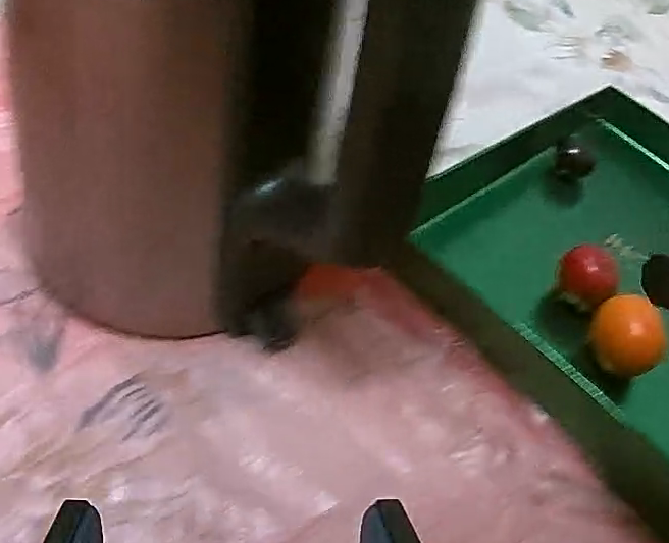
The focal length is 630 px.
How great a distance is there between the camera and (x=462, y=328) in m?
0.269

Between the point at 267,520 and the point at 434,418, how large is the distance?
0.081 metres

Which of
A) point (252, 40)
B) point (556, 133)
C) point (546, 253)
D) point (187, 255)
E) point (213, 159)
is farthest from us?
point (556, 133)

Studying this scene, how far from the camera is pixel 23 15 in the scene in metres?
0.173

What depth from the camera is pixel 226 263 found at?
24.3 cm

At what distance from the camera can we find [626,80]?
1.673ft

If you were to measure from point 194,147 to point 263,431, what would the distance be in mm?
107

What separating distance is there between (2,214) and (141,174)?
0.420 ft

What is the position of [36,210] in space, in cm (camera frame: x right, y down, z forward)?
(-12.4, -2.8, 24.1)

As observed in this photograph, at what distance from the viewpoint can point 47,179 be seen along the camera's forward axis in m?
0.220

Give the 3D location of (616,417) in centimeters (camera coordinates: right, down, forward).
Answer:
(11.3, 5.3, 22.4)

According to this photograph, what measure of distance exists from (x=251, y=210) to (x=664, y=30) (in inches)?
24.38

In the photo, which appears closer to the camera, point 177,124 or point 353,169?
point 353,169

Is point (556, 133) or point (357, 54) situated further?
point (556, 133)

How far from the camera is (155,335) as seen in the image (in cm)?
25.8

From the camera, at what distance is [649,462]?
0.219 meters

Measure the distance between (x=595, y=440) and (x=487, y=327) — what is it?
0.216ft

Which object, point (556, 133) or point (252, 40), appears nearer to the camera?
point (252, 40)

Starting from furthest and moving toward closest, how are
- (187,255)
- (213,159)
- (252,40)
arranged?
(187,255) → (213,159) → (252,40)

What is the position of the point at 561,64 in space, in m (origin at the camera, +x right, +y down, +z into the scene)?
(0.204, -0.184, 0.507)

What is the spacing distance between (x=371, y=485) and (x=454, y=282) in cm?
9.3

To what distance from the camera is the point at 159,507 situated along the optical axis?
195 mm

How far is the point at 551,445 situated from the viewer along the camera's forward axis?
0.798 ft
